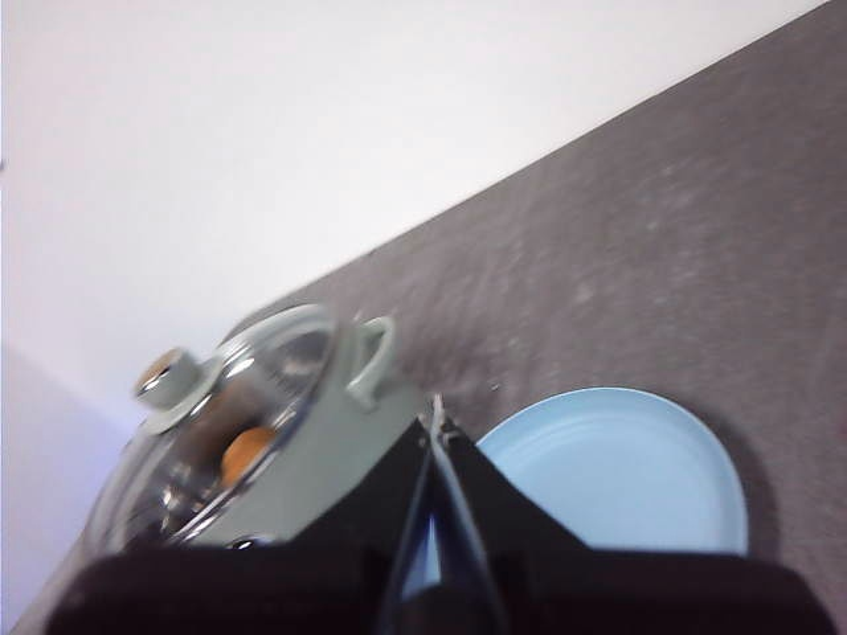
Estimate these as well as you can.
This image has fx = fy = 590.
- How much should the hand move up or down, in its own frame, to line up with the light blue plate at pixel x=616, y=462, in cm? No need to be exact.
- 14 centimetres down
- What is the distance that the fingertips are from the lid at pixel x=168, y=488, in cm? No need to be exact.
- 43 centimetres
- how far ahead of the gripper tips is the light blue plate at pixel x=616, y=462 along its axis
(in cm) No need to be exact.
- 19 centimetres
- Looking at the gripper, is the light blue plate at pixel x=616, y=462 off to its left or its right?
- Right
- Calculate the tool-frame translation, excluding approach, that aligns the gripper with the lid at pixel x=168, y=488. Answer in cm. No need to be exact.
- 22 centimetres left, 24 centimetres down
